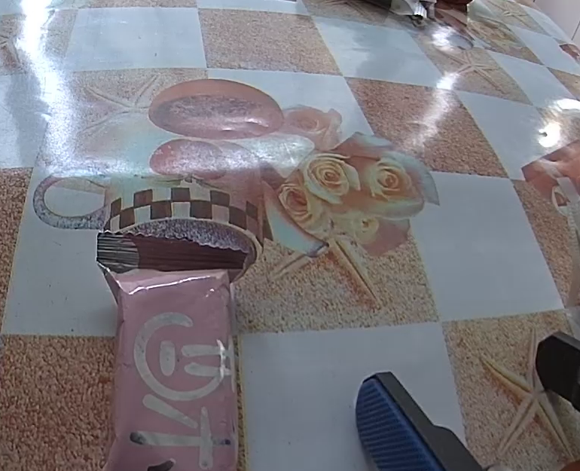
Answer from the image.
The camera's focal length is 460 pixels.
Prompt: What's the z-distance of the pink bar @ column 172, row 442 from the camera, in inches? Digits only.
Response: 3.5

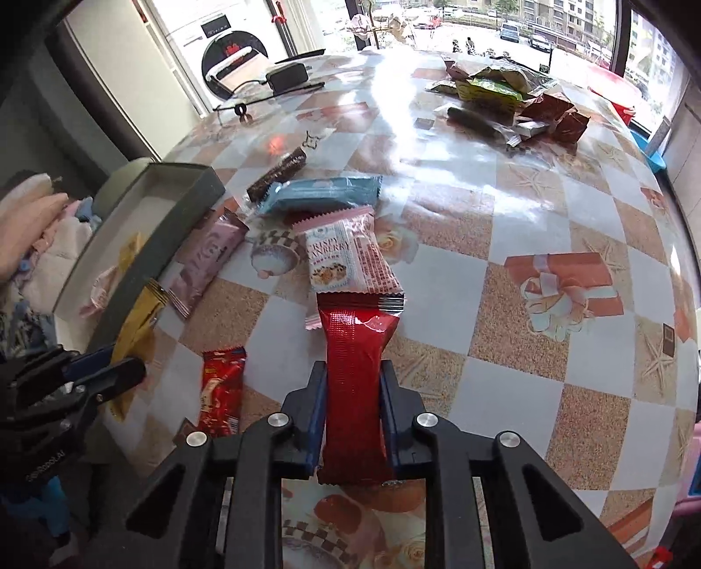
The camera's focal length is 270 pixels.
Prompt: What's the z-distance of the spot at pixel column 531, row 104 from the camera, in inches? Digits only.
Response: 7.3

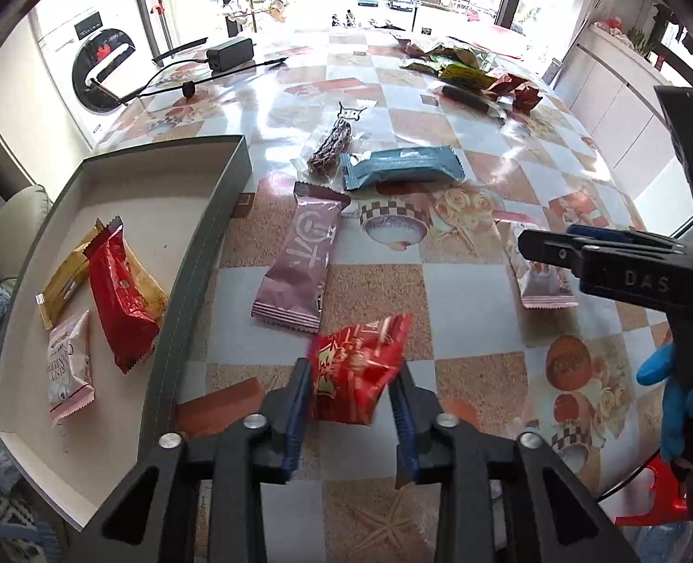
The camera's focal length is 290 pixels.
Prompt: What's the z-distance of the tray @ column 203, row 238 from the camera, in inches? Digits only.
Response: 5.9

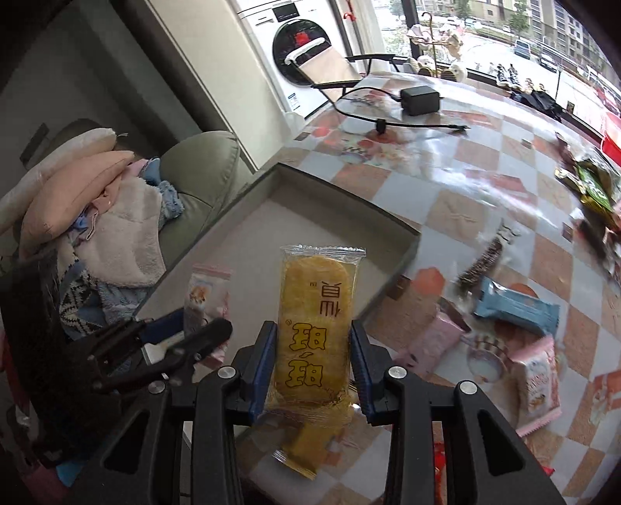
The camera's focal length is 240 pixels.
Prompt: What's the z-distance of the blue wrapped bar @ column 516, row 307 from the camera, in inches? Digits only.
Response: 5.8

